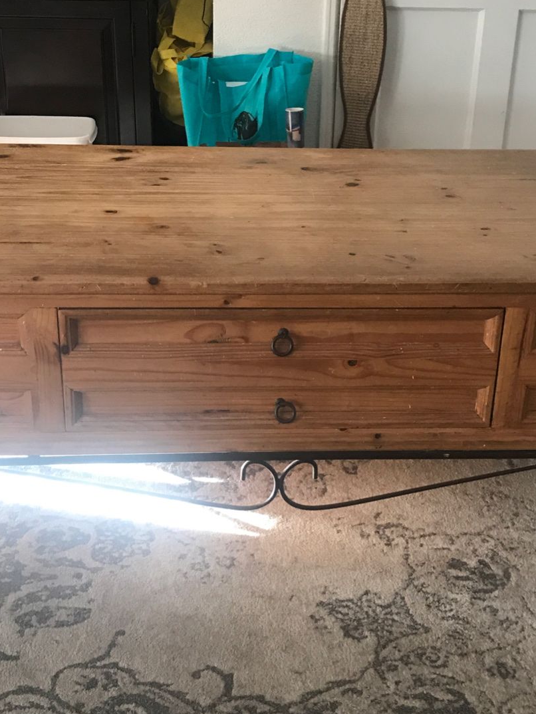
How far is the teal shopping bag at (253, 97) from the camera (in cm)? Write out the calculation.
Edges: (180, 96), (308, 96)
Physical span: about 34.4 cm
Apparent span = 308 - 180 = 128 px
Focal length: about 1050 px
Depth = focal length * physical span / apparent span = 1050 * 34.4 / 128 = 282.2 cm
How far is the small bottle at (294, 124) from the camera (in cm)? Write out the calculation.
Edges: (294, 107), (294, 148)
Physical span: about 10.8 cm
Apparent span = 148 - 107 = 41 px
Depth = focal length * physical span / apparent span = 1050 * 10.8 / 41 = 276.6 cm
